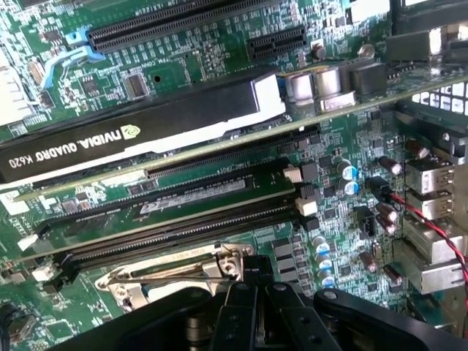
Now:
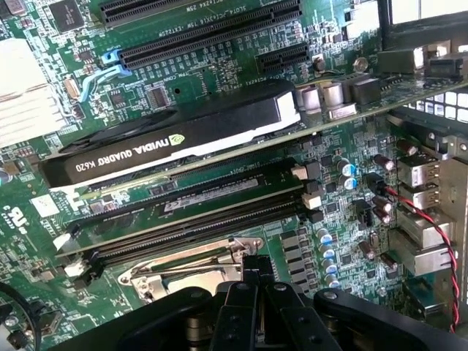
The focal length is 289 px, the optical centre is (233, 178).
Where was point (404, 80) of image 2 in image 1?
[416, 67]
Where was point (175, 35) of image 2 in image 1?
[153, 13]
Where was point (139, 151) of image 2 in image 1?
[85, 145]
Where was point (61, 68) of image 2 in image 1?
[25, 49]
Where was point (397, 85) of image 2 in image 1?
[408, 73]
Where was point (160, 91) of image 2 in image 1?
[138, 79]
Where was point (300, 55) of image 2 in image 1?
[296, 39]
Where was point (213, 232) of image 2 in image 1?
[197, 237]
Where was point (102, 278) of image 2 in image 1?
[78, 282]
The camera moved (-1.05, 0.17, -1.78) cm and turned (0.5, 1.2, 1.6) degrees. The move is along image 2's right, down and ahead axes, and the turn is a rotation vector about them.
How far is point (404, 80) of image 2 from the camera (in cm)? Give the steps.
Same point in image 1: (416, 67)
Lens distortion: small
Without the rotation = (416, 67) rotated by (-0.5, -1.2, -1.6) degrees = (404, 66)
Disparity in y = 66 − 80 = -14 px
Pixels from centre = 66 − 178 = -112 px
Depth = (focal length × move down − pixels from centre × move ahead) / disparity = (289 × 0.17 − (-112) × (-1.78)) / (-14) = (49.13 − 199.36) / (-14) = -150.23 / (-14) = 10.7 cm
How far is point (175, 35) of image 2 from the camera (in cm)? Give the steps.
Same point in image 1: (153, 13)
Lens distortion: small
Without the rotation = (153, 13) rotated by (-0.5, -1.2, -1.6) degrees = (142, 18)
Disparity in x = 142 − 175 = -33 px
Pixels from centre = 142 − 233 = -91 px
Depth = (focal length × move right − pixels from centre × move ahead) / disparity = (289 × (-1.05) − (-91) × (-1.78)) / (-33) = (-303.45 − 161.98) / (-33) = -465.43 / (-33) = 14.1 cm
